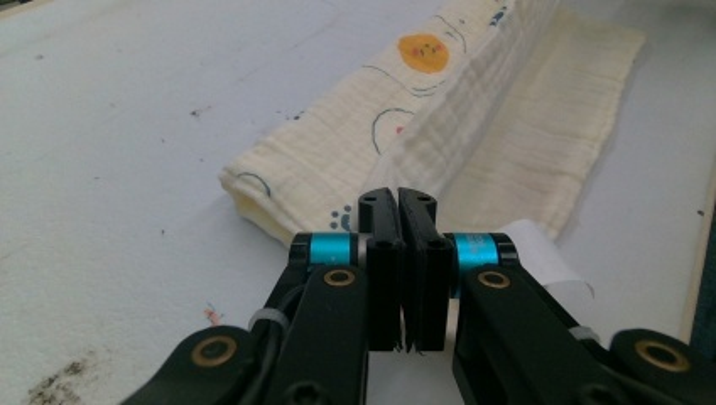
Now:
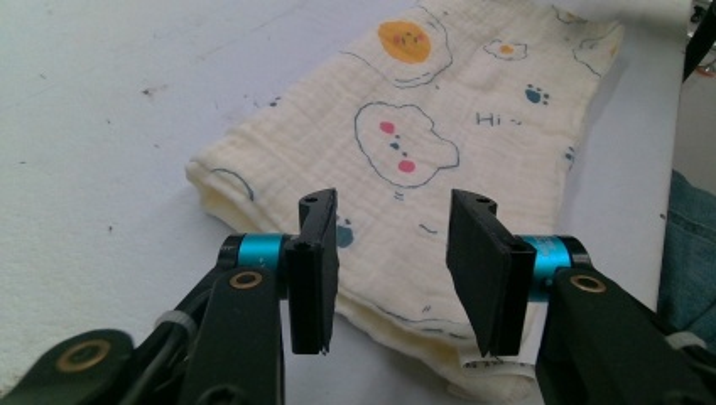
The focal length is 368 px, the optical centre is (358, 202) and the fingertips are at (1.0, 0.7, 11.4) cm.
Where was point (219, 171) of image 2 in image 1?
[243, 175]
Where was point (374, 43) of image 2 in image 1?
[393, 55]
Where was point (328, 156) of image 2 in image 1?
[345, 157]
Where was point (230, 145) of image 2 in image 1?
[254, 153]
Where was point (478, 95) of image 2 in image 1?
[493, 99]
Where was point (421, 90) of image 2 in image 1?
[437, 97]
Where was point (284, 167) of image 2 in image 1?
[300, 168]
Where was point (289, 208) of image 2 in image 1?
[303, 200]
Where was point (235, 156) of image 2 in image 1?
[257, 161]
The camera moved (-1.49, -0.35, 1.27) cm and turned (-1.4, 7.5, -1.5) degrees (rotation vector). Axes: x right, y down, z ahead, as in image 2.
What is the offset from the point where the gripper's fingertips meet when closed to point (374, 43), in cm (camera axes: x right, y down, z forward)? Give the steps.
Same point in image 1: (393, 55)
Lens distortion: small
Corrected for the turn = (393, 55) rotated by (1.4, -7.5, 1.5) degrees = (349, 46)
Disparity in x = 349 − 374 = -25 px
Pixels from centre = 349 − 358 = -9 px
Depth = (focal length × move right − pixels from centre × move ahead) / disparity = (368 × (-1.49) − (-9) × 1.27) / (-25) = (-548.32 − (-11.43)) / (-25) = -536.89 / (-25) = 21.5 cm
Right of the camera = (x − centre x) × depth / focal length = (374 − 358) × 21.5 / 368 = 0.9 cm
Down from the camera = (y − centre y) × depth / focal length = (43 − 202) × 21.5 / 368 = -9.3 cm
Offset = (right, down, depth) − fingertips = (0.9, -9.3, 21.5) − (1.0, 0.7, 11.4) = (-0.1, -10.0, 10.1) cm
Between the fingers? no
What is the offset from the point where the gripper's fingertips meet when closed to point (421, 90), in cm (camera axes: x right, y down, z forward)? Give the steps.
Same point in image 1: (437, 97)
Lens distortion: small
Corrected for the turn = (437, 97) rotated by (1.4, -7.5, 1.5) degrees = (391, 91)
Disparity in x = 391 − 421 = -30 px
Pixels from centre = 391 − 358 = 33 px
Depth = (focal length × move right − pixels from centre × move ahead) / disparity = (368 × (-1.49) − 33 × 1.27) / (-30) = (-548.32 − 41.91) / (-30) = -590.23 / (-30) = 19.7 cm
Right of the camera = (x − centre x) × depth / focal length = (421 − 358) × 19.7 / 368 = 3.4 cm
Down from the camera = (y − centre y) × depth / focal length = (90 − 202) × 19.7 / 368 = -6.0 cm
Offset = (right, down, depth) − fingertips = (3.4, -6.0, 19.7) − (1.0, 0.7, 11.4) = (2.4, -6.7, 8.3) cm
Between the fingers? no
